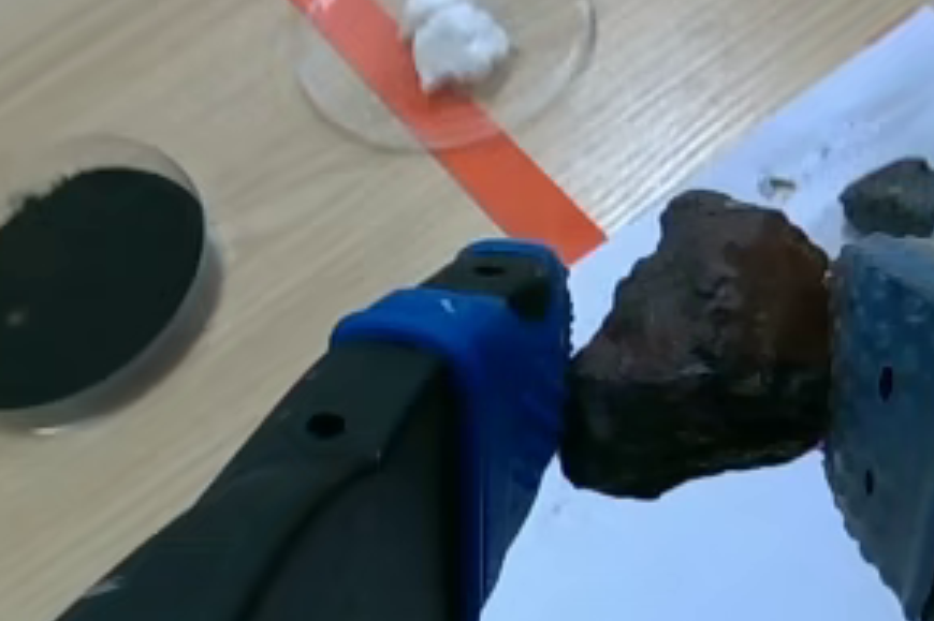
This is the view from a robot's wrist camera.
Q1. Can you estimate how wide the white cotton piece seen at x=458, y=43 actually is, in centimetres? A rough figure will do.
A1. 3 centimeters

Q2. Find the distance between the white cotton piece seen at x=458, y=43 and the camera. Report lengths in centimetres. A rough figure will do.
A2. 36 centimeters

